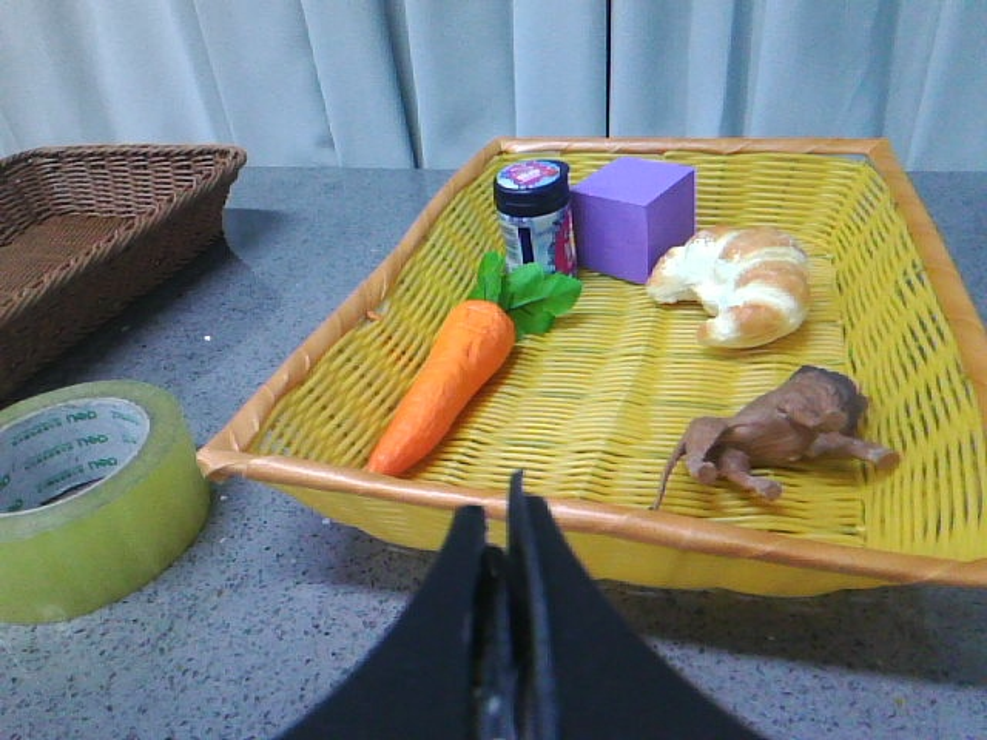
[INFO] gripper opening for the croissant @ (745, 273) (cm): 9.6
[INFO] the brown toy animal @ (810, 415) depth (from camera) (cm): 33.2
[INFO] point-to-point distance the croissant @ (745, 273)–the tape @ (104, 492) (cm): 34.2
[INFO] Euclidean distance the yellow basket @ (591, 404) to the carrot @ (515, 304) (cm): 8.9
